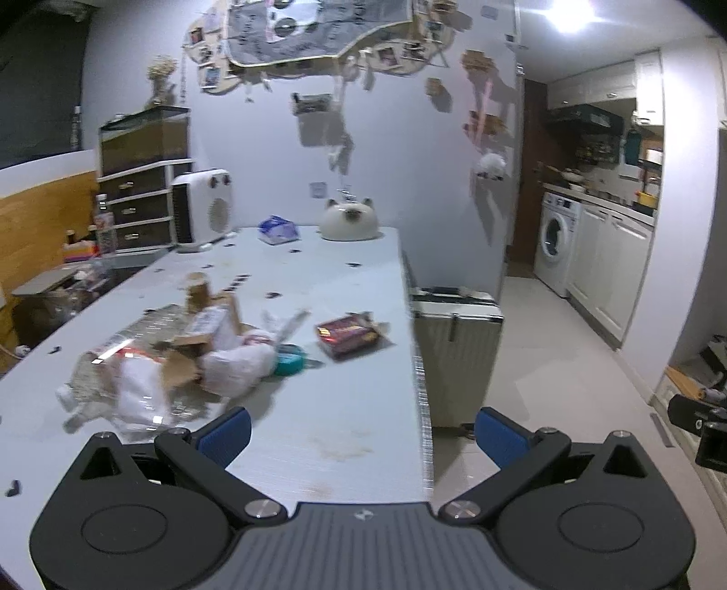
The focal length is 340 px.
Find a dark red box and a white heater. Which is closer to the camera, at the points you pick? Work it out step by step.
Dark red box: pixel (347, 333), depth ≈ 45.3 cm
White heater: pixel (204, 209), depth ≈ 87.8 cm
Compare the depths: 45.3 < 87.8
Closer: dark red box
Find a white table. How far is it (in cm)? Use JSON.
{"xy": [345, 408], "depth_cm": 35.9}
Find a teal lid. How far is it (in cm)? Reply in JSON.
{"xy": [288, 358], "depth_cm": 41.1}
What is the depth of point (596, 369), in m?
1.658
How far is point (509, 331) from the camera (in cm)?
205.5
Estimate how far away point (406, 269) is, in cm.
120.0
